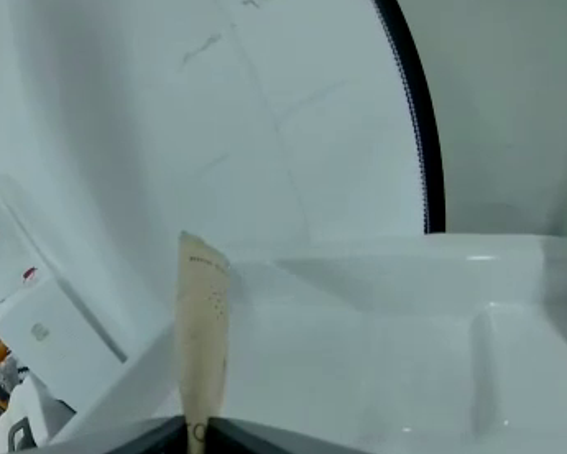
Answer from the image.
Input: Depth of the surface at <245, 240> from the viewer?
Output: Looks like 27 cm.
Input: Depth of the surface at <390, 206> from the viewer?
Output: Looks like 19 cm.
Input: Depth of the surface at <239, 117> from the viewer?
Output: Looks like 21 cm.
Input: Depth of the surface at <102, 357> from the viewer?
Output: Looks like 68 cm.
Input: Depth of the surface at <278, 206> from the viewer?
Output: Looks like 23 cm.
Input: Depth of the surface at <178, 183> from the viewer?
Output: Looks like 27 cm.
